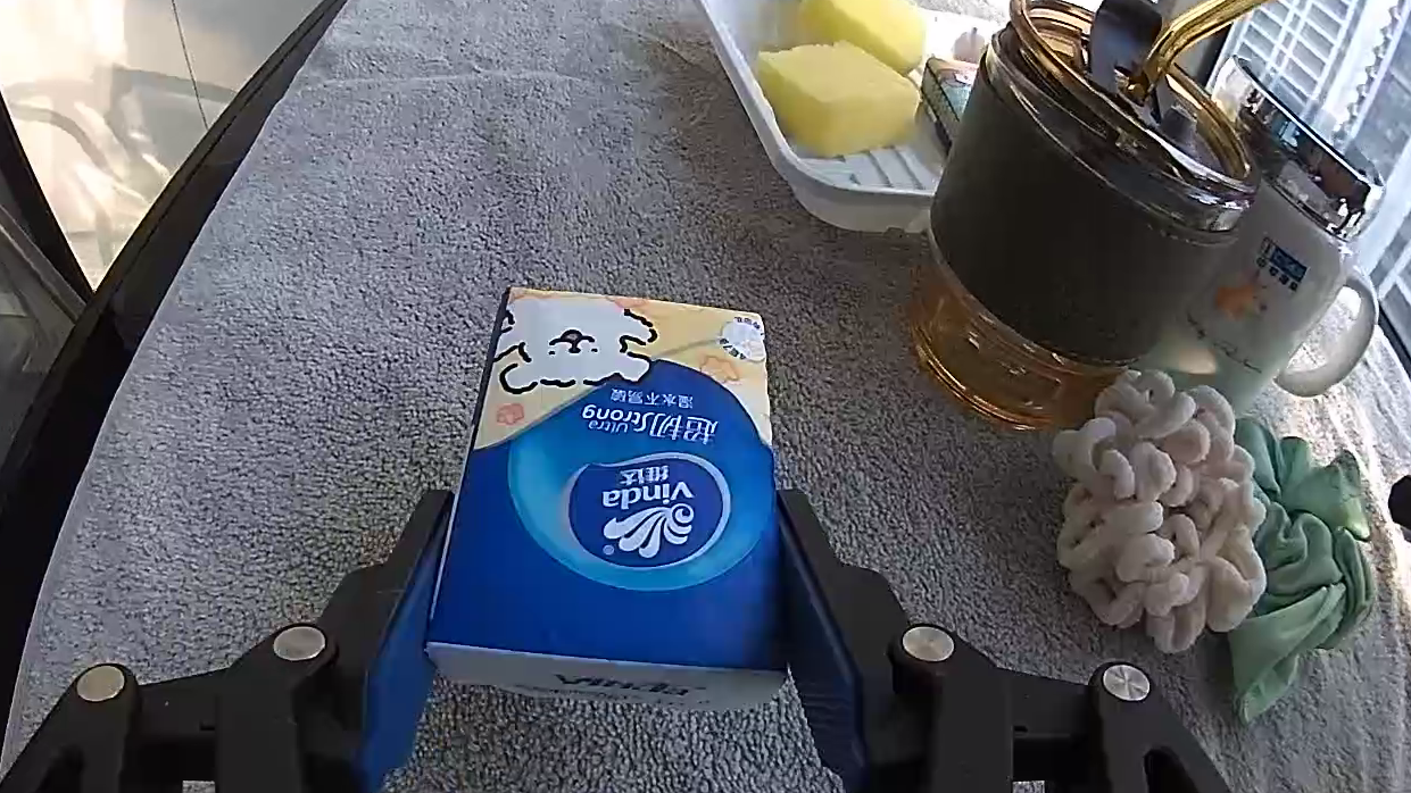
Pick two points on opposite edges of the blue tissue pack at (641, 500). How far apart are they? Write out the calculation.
True span ≈ 4.9 cm
Endpoints: (460, 485), (775, 512)
Apparent span = √((775 − 460)² + (512 − 485)²) = 316 px
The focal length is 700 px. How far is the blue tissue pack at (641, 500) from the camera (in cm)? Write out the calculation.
Depth = focal length × true span ÷ apparent span = 700 × 4.9 ÷ 316 = 10.9 cm
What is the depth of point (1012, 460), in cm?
18.4
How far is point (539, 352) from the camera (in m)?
0.12
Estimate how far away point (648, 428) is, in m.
0.11
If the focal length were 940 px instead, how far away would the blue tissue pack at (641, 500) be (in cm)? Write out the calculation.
Depth = focal length × true span ÷ apparent span = 940 × 4.9 ÷ 316 = 14.6 cm
